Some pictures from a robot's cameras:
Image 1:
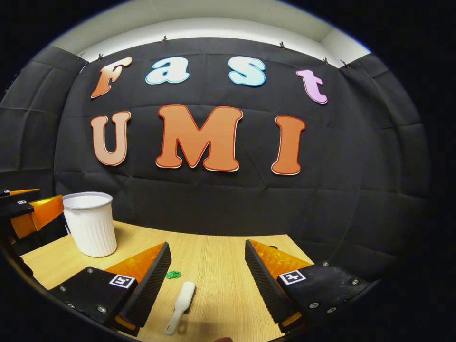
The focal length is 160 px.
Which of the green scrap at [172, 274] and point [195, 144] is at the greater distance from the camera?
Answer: Point [195, 144], I'd say.
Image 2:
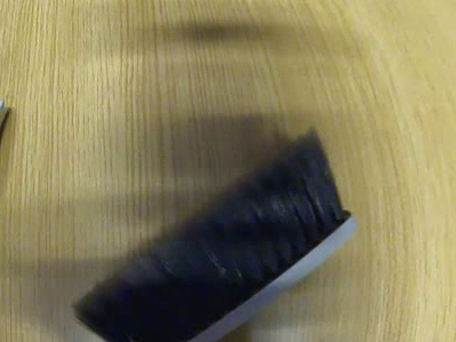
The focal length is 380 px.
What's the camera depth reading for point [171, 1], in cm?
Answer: Close to 20.6cm.
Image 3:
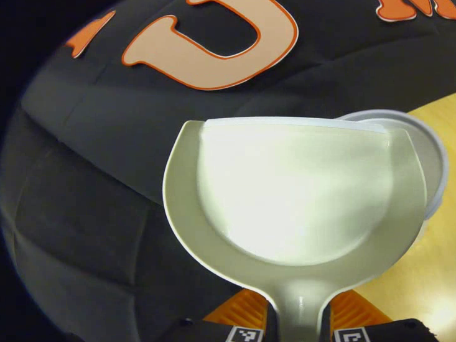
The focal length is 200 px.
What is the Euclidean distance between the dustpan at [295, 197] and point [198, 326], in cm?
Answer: Estimated: 11.3cm.
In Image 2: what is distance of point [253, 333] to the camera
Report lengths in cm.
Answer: The depth is 16.9cm.
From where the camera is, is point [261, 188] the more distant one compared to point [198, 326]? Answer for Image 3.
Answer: Yep.
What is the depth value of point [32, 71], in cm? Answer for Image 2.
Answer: Around 18.4cm.
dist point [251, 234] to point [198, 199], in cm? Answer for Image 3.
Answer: Roughly 5.1cm.
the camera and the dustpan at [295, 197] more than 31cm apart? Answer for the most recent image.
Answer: Nope.
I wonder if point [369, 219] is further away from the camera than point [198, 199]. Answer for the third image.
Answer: Nope.
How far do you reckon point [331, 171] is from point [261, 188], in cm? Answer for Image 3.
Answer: Around 5.4cm.
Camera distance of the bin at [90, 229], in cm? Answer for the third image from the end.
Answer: Its depth is about 29.7cm.
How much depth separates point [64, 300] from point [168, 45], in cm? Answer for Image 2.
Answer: Around 3.9cm, I think.
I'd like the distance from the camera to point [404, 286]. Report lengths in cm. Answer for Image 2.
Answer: The camera is 18.5cm from point [404, 286].
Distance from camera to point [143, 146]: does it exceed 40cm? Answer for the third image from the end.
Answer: Yep.
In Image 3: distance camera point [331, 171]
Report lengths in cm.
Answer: It's roughly 13.1cm from the lens.
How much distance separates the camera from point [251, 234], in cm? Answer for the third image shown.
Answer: Depth: 13.6cm.
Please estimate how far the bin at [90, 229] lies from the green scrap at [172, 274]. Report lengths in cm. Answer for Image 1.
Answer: Roughly 31.4cm.
